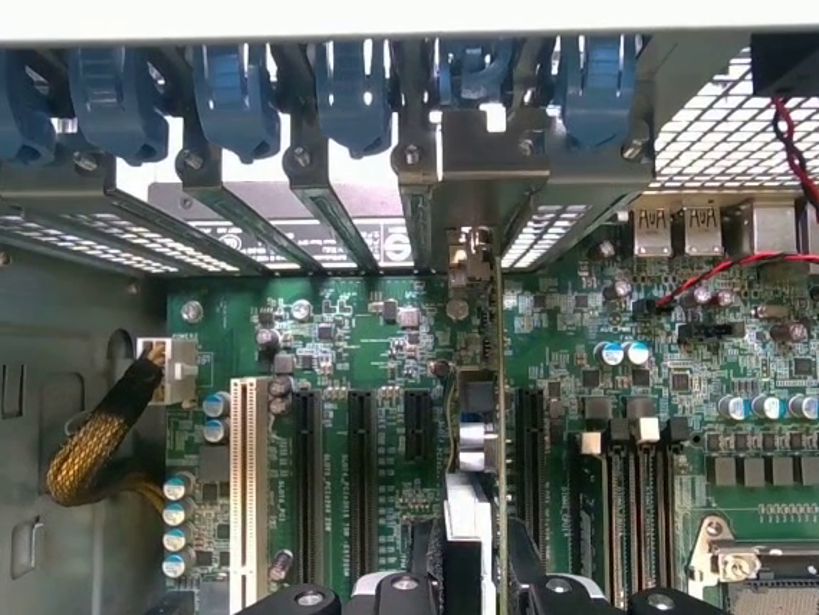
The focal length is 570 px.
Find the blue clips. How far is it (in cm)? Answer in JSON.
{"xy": [352, 91], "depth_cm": 9.1}
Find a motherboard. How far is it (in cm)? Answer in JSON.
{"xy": [772, 335], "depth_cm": 21.0}
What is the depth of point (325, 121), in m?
0.094
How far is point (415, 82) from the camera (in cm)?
10.1
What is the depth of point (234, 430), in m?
0.202
